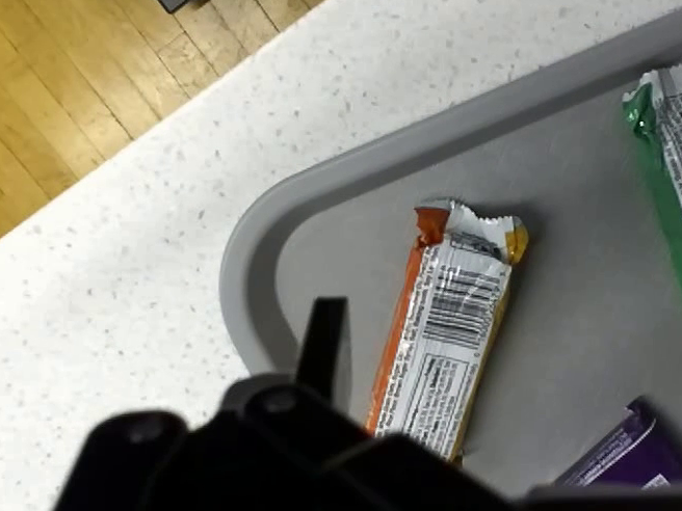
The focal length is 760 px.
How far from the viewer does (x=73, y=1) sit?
46.15 inches

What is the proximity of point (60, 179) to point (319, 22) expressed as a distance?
3.519 feet

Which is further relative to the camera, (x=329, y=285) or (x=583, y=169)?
(x=329, y=285)

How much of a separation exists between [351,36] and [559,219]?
0.368ft

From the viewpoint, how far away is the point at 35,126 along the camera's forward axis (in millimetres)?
1248

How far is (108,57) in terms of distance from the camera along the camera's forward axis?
1.195 m

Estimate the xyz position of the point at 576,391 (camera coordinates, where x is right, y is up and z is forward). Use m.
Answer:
(0.105, -0.061, 0.331)

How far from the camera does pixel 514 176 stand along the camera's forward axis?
304 millimetres

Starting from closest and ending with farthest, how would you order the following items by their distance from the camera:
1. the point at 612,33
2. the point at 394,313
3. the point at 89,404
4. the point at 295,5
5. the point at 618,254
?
the point at 612,33 < the point at 618,254 < the point at 394,313 < the point at 89,404 < the point at 295,5

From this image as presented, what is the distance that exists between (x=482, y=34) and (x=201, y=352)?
0.185 meters

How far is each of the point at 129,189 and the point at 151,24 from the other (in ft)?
3.022

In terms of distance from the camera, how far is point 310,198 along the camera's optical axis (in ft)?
0.997

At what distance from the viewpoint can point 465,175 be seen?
12.06 inches

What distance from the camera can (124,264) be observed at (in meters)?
0.341

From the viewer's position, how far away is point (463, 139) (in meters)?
0.294

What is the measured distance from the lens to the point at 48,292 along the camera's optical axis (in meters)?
0.350

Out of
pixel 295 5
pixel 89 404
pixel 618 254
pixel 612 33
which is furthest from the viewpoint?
pixel 295 5

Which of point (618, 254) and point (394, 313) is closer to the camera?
point (618, 254)

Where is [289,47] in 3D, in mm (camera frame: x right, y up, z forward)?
(-20, 82, 301)

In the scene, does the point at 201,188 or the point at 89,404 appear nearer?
the point at 201,188

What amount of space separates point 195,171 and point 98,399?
12.1 centimetres

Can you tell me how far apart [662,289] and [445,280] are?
97mm

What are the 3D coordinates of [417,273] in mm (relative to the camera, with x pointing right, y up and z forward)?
(30, -7, 298)
